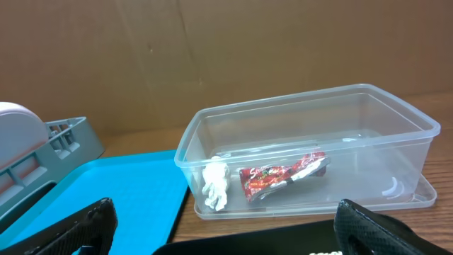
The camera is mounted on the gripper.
> how far left or right do the fingers have to go to be in line with the red wrapper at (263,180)
Measure in cm. A rough figure will do.
right 5 cm
> If the end effector travels 30 cm straight along where it's pointed, does it stop short of the red wrapper?
no
